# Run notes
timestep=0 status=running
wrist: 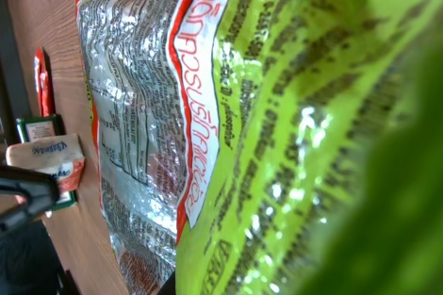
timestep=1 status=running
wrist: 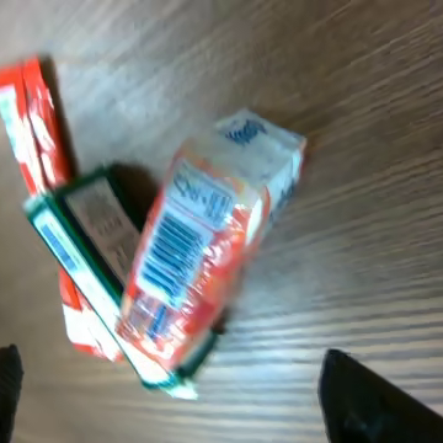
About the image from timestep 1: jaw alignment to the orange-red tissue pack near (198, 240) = right by 0.008 metres and up by 0.023 metres
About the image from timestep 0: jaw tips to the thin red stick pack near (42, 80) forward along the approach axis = 0.238 metres
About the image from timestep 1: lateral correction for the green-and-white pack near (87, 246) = left
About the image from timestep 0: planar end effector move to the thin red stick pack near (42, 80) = left by 0.173 metres and up by 0.026 metres
